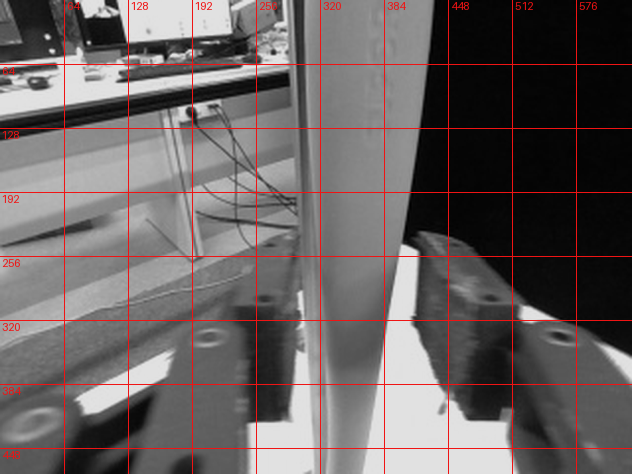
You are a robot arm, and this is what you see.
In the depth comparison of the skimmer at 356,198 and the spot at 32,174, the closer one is the skimmer at 356,198.
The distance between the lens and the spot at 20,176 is 4.1 feet.
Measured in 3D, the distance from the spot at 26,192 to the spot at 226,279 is 2.3 feet.
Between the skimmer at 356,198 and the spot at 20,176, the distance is 4.8 feet.
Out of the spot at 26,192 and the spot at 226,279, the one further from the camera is the spot at 226,279.
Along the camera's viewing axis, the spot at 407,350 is 1.7 feet out.
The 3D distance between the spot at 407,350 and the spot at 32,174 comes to 4.1 feet.
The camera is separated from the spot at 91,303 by 4.9 feet.
